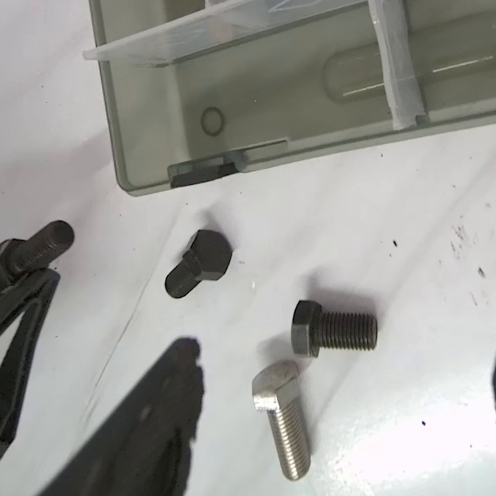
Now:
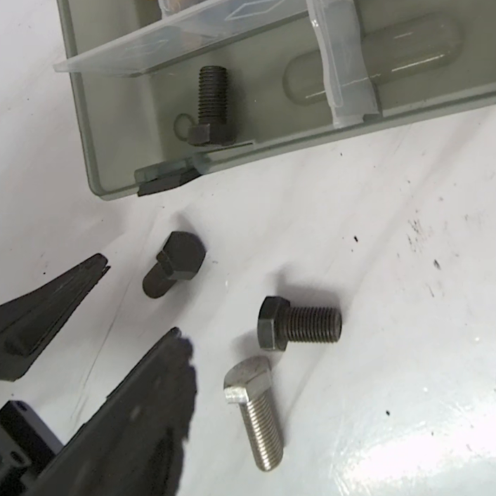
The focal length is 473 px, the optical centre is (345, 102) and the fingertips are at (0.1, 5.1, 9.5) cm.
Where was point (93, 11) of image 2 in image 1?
out of view
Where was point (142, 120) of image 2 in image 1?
[166, 112]
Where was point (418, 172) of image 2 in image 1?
[464, 177]
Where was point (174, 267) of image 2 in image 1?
[202, 267]
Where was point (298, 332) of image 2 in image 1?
[332, 338]
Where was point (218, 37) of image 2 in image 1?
[253, 29]
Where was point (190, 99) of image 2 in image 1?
[219, 92]
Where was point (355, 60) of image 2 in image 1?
[404, 58]
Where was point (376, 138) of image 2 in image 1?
[420, 141]
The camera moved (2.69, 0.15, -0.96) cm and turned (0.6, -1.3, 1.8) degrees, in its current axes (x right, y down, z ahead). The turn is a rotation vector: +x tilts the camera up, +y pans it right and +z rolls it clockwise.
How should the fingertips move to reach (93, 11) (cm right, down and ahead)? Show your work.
In image 1: out of view, so can't triangulate
Estimated depth: about 27.3 cm
Right of the camera: about -14.5 cm
Down from the camera: about -4.9 cm
Offset = (right, down, depth) - fingertips = (-14.5, -4.9, 27.3) - (0.1, 5.1, 9.5) = (-14.6, -10.0, 17.8) cm
Between the fingers? no
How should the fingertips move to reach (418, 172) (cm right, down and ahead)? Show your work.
In image 1: (464, 177)
Lens distortion: small
With the camera's turn undone = (464, 177) rotated by (-0.6, 1.3, -1.8) degrees = (478, 179)
Parallax in x = 478 - 418 = 60 px
Pixels from centre = 478 - 345 = 133 px
Depth = (focal length * move right - pixels from centre * move ahead) / parallax = (473 * 2.69 - 133 * (-0.96)) / 60 = (1272.37 - (-127.68)) / 60 = 1400.05 / 60 = 23.3 cm
Right of the camera: about 3.6 cm
Down from the camera: about 3.2 cm
Offset = (right, down, depth) - fingertips = (3.6, 3.2, 23.3) - (0.1, 5.1, 9.5) = (3.5, -1.9, 13.8) cm
Between the fingers? no
